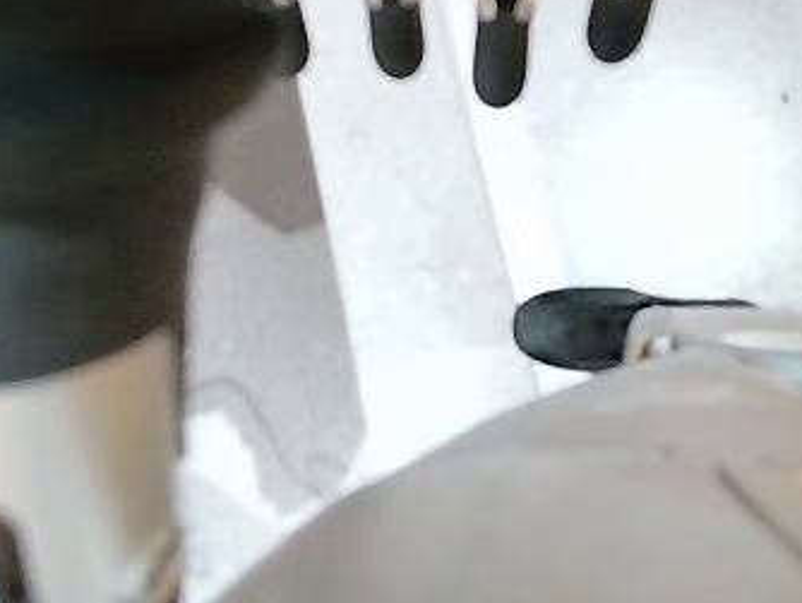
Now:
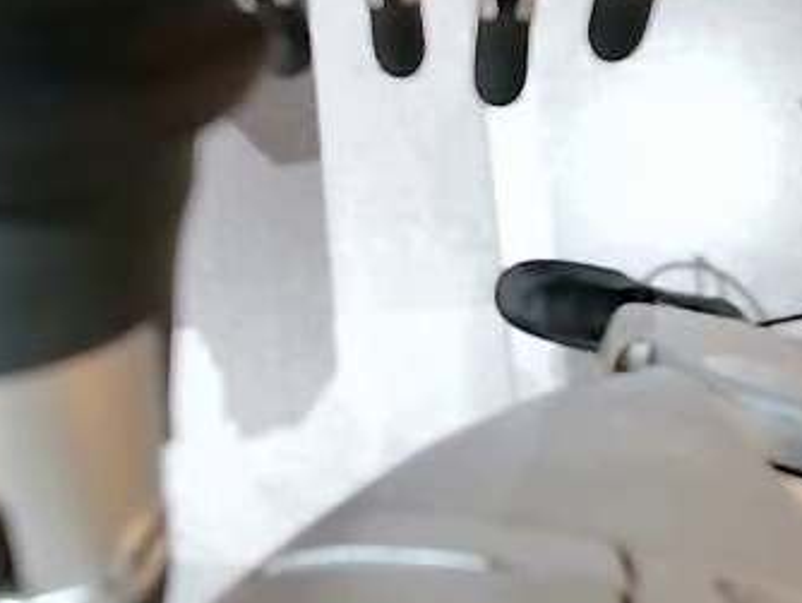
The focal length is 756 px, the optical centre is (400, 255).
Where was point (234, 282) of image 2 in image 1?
[253, 354]
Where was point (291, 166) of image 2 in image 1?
[297, 235]
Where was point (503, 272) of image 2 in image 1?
[518, 307]
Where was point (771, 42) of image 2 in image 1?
[742, 45]
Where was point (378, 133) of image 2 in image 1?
[375, 188]
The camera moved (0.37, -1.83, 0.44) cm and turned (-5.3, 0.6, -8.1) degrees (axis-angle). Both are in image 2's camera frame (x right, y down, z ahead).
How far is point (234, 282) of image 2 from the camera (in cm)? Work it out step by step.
Match in image 1: (253, 354)
Lens distortion: small
Without the rotation = (253, 354) rotated by (5.3, -0.6, 8.1) degrees = (238, 262)
Parallax in y = 262 − 282 = -20 px
Pixels from centre = 262 − 255 = 7 px
Depth = (focal length × move down − pixels from centre × move ahead) ÷ parallax = (756 × (-1.83) − 7 × 0.44) ÷ (-20) = (-1383.48 − 3.08) ÷ (-20) = -1386.56 ÷ (-20) = 69.3 cm
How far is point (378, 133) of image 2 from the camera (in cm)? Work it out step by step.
Match in image 1: (375, 188)
Lens distortion: small
Without the rotation = (375, 188) rotated by (5.3, -0.6, 8.1) degrees = (382, 113)
Parallax in y = 113 − 133 = -20 px
Pixels from centre = 113 − 255 = -142 px
Depth = (focal length × move down − pixels from centre × move ahead) ÷ parallax = (756 × (-1.83) − (-142) × 0.44) ÷ (-20) = (-1383.48 − (-62.48)) ÷ (-20) = -1321 ÷ (-20) = 66.0 cm
